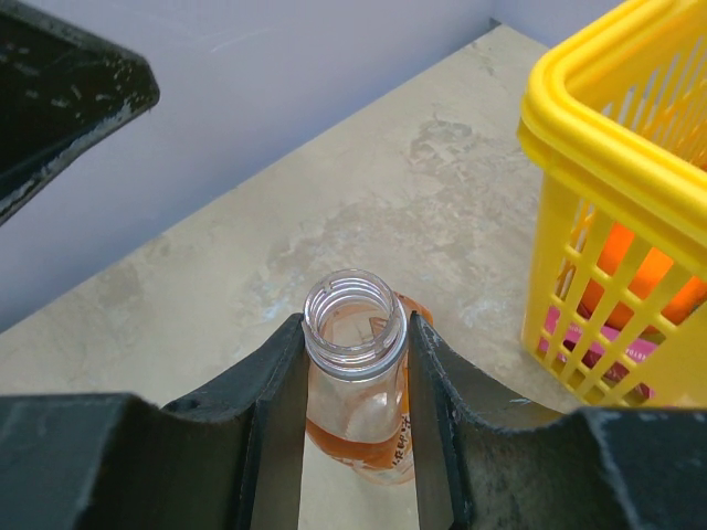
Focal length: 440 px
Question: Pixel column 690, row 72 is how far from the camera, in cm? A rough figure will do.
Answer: 21 centimeters

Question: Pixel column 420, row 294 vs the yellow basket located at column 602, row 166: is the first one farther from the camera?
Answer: yes

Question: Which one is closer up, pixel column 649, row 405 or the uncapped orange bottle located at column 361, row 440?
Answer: pixel column 649, row 405

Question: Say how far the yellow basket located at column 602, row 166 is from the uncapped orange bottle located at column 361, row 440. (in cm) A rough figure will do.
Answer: 12 centimeters

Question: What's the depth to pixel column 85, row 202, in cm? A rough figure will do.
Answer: 41 centimeters

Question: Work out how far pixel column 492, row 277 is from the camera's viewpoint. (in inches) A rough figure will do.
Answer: 15 inches

